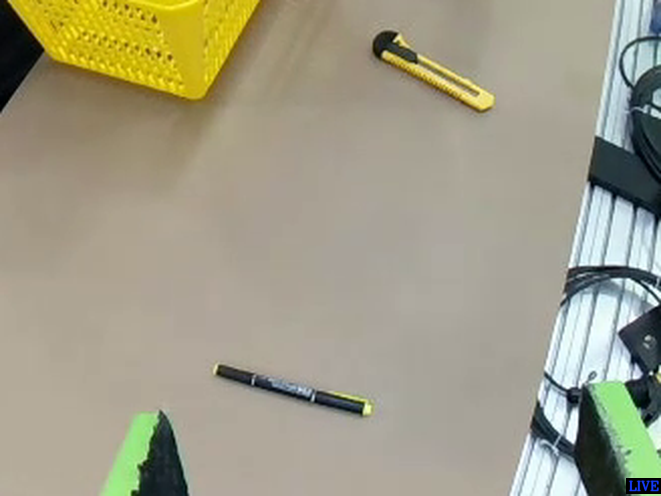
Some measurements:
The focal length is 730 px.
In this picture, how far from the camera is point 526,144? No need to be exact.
710 mm
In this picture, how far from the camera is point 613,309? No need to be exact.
787 mm
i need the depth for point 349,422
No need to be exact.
591 mm
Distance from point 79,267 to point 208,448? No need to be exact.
207 mm
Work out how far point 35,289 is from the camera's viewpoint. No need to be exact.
636 mm
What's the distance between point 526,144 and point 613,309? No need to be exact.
228 mm
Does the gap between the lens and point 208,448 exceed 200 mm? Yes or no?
yes
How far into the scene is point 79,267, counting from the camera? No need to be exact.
646 mm
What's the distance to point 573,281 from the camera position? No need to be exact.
787 mm
